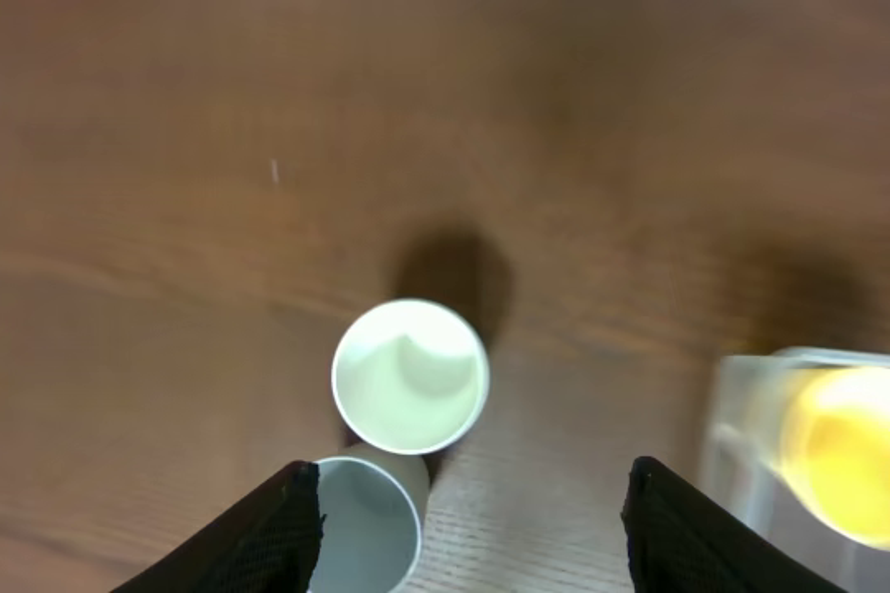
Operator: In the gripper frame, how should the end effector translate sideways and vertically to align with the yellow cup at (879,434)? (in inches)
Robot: right by 7.4 in / down by 3.4 in
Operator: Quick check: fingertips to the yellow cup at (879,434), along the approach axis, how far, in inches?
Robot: roughly 4.7 in
